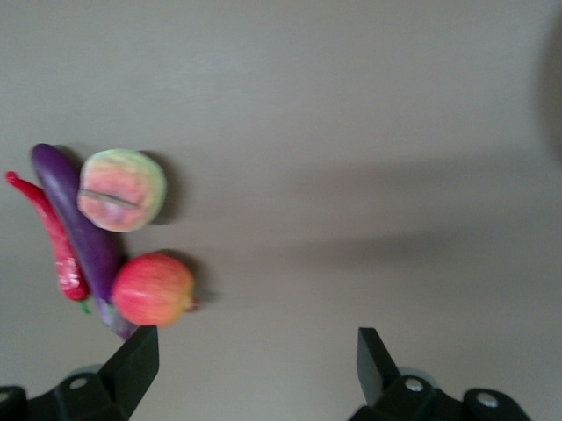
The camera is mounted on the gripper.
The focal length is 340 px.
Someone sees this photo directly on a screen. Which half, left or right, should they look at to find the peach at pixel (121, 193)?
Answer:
Left
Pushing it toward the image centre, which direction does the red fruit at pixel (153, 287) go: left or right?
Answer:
Right
